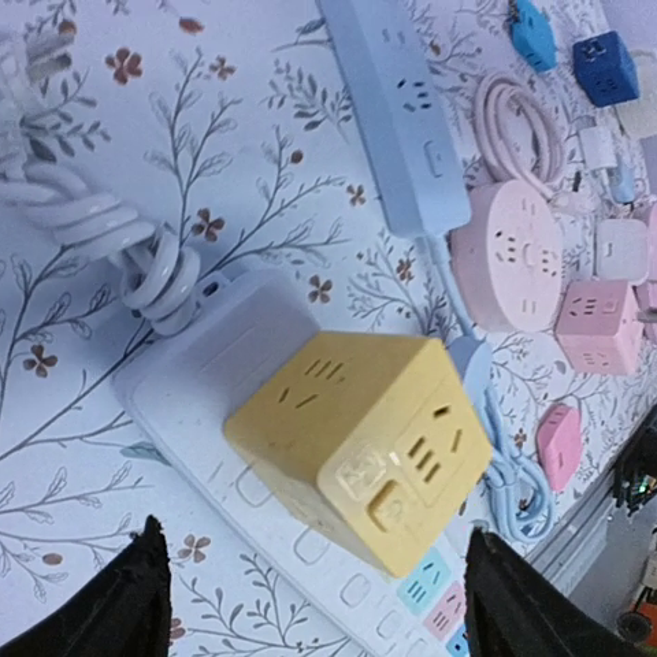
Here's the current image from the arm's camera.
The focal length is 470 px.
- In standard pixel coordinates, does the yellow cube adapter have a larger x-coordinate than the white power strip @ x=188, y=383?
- yes
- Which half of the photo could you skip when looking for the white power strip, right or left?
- right
